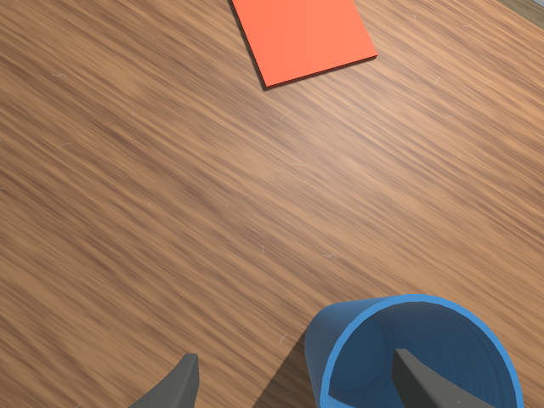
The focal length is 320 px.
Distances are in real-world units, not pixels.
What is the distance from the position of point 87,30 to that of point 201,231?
185mm

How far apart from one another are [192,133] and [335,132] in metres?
0.111

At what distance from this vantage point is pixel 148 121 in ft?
0.785

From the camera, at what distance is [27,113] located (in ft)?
0.761

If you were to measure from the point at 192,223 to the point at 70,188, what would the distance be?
0.090 meters

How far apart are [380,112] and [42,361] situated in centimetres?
29.8

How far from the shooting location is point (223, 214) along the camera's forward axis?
0.230m

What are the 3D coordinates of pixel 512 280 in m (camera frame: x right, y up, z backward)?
(0.182, -0.058, -0.240)

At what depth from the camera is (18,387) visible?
0.646ft

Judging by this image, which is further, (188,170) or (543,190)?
(543,190)

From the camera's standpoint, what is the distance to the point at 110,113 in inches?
9.36

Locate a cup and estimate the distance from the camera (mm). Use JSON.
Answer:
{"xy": [414, 330], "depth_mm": 182}

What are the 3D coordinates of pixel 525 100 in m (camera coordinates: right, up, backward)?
(0.220, 0.089, -0.275)

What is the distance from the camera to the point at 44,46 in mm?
244

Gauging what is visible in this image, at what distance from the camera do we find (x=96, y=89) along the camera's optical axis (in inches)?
9.47

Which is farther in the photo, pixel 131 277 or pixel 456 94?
pixel 456 94

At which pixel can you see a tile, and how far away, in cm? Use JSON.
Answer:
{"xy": [303, 37], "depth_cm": 26.1}

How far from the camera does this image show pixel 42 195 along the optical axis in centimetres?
22.1

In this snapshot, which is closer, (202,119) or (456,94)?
(202,119)
